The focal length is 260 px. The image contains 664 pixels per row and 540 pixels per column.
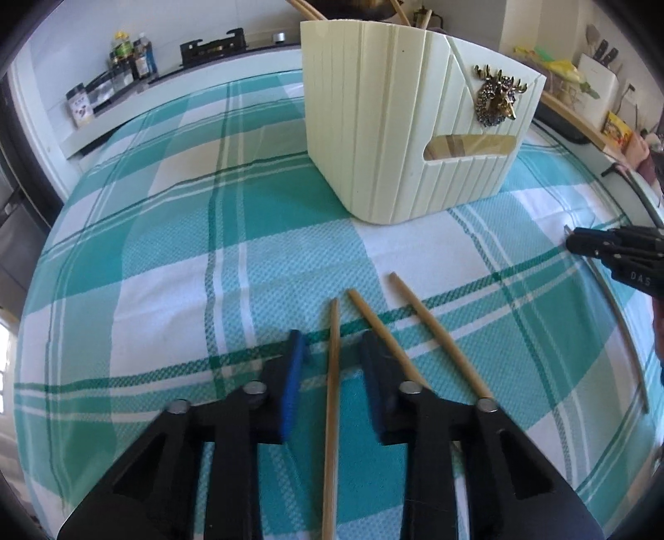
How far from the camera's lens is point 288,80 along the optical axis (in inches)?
14.15

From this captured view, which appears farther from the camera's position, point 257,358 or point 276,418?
point 257,358

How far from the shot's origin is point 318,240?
0.522 ft

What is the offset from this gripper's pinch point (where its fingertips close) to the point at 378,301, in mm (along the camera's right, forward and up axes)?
(26, 6, 20)

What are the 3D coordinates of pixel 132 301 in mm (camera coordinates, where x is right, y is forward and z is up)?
(-132, 134, -18)

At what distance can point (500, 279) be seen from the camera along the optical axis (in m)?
0.14

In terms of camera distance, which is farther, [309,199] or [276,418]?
[309,199]

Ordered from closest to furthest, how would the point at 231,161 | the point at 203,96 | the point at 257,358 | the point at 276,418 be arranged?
1. the point at 276,418
2. the point at 257,358
3. the point at 231,161
4. the point at 203,96

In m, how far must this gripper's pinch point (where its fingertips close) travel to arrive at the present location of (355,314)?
0.02

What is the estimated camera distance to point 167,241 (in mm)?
162

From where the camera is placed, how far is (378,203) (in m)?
0.15

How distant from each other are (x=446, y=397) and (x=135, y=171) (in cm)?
36.7

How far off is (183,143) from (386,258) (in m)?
0.28

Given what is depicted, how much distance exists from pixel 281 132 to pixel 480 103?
205mm

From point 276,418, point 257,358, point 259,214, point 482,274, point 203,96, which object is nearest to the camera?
point 276,418

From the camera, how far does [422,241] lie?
0.16 m

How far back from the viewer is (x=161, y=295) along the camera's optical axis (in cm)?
13.7

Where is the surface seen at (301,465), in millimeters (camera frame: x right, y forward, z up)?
(-13, 92, -85)

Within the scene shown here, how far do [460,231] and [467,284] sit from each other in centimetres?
4.5

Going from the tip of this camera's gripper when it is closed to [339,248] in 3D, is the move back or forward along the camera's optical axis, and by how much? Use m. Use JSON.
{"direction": "forward", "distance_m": 0.025}

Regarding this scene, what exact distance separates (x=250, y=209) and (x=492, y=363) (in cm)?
18.5

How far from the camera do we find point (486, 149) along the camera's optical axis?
0.439 feet

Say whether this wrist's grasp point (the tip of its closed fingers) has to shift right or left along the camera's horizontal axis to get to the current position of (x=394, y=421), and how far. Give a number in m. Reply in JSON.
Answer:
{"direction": "right", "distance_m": 0.020}

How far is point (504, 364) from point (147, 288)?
22.4 cm

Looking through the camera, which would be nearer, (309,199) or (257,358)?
(257,358)

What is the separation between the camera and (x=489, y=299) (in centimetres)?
13.5

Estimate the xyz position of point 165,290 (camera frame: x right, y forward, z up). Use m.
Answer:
(-0.105, 0.139, -0.010)
